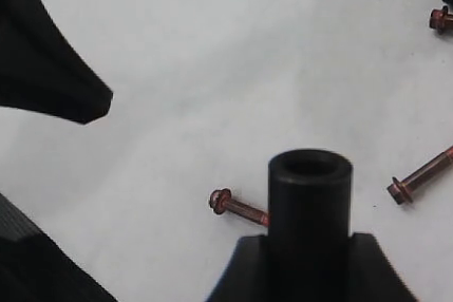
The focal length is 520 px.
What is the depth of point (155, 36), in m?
0.501
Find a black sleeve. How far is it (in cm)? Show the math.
Pixel: (309, 192)
Edge pixels: (266, 235), (349, 239)
Apparent size = √((349 − 266)² + (239 − 235)²) = 83 px
Real size ≈ 1.7 cm
Distance = focal length × real size / apparent size = 520 × 1.7 / 83 = 10.7 cm
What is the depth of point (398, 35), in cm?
40.1
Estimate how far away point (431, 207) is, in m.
0.345
